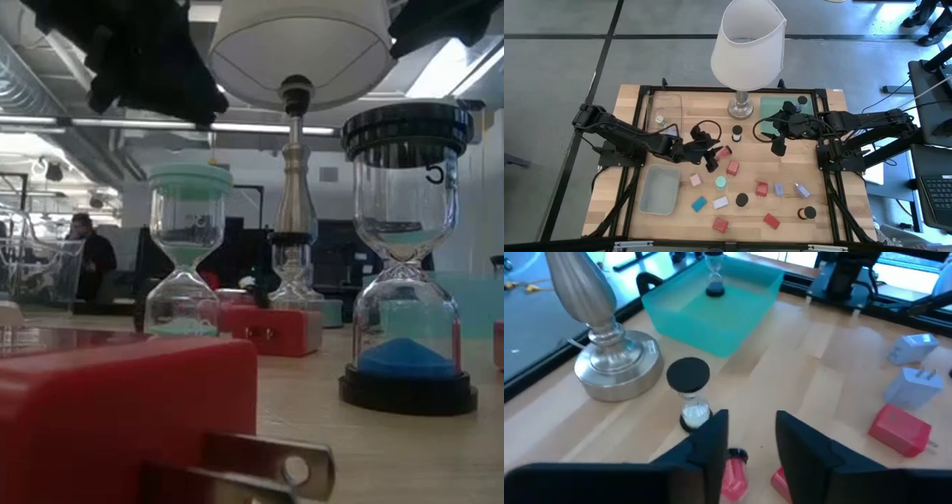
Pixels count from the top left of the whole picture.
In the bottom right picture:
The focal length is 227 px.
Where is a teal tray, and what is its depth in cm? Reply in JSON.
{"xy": [714, 302], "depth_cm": 52.1}
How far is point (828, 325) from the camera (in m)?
0.47
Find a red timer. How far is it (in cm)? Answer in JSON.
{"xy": [734, 476], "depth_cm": 23.8}
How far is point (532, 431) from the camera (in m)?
0.30
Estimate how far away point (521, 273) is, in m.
2.43
